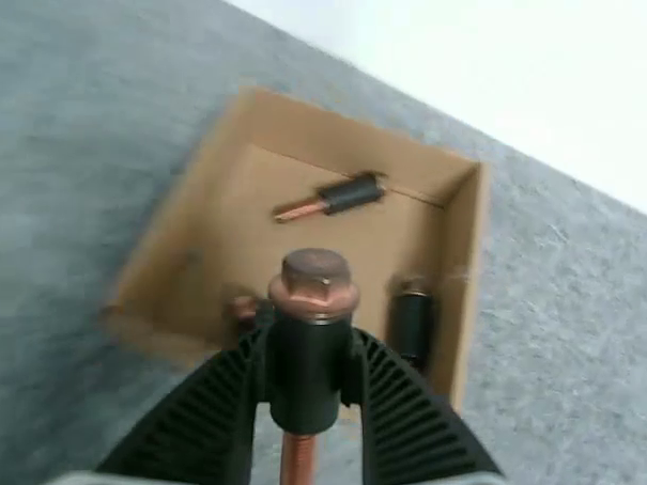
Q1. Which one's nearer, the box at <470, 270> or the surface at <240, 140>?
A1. Going with the box at <470, 270>.

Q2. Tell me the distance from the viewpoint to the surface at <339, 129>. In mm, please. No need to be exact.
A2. Looks like 283 mm.

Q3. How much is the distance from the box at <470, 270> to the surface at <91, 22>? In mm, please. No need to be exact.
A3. Around 317 mm, point to point.

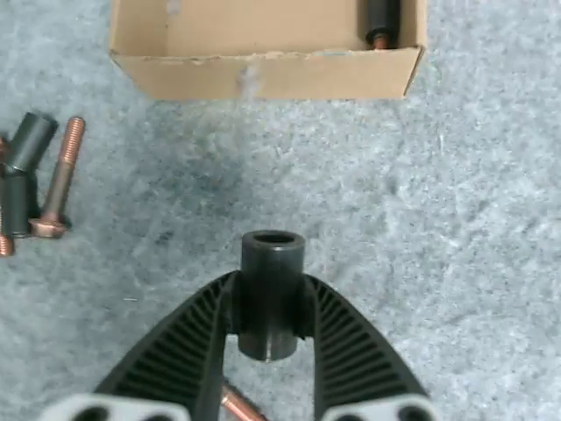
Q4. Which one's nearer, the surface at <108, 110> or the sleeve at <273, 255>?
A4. Going with the sleeve at <273, 255>.

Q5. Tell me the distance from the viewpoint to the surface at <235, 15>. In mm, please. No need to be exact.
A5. Looks like 245 mm.

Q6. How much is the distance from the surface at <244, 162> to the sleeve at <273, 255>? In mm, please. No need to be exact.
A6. Around 123 mm, point to point.

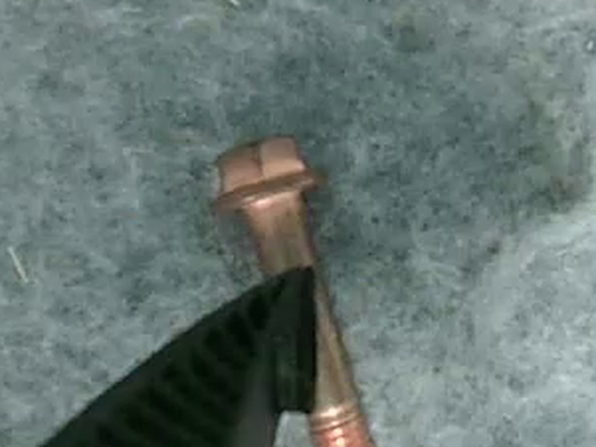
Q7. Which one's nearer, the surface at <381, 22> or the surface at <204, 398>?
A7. Going with the surface at <204, 398>.

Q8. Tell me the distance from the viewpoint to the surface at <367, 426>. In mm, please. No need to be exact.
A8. Looks like 157 mm.

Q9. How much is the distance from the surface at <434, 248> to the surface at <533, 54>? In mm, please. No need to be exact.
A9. Around 41 mm, point to point.

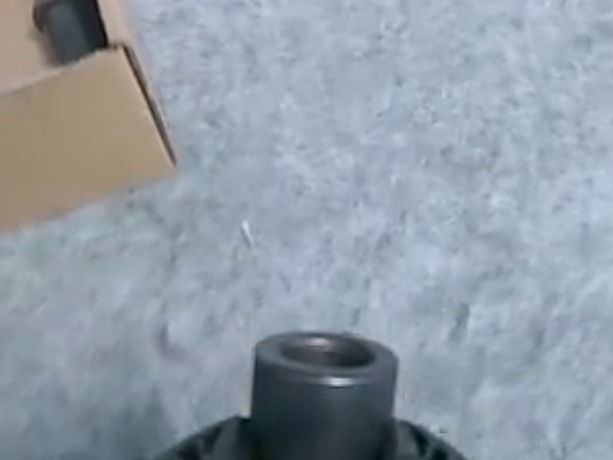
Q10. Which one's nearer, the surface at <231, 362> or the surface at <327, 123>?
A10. Going with the surface at <231, 362>.

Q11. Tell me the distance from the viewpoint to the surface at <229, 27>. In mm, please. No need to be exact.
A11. Looks like 302 mm.

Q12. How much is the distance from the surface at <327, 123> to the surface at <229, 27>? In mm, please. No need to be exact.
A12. Around 56 mm, point to point.

